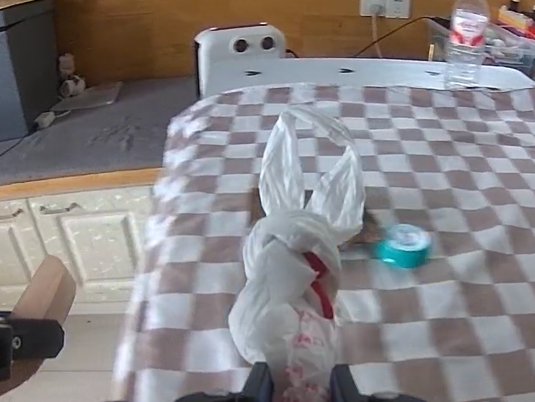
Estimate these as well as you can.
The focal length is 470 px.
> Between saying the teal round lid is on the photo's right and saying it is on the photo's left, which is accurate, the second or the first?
The first
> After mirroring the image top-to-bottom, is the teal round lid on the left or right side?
Right
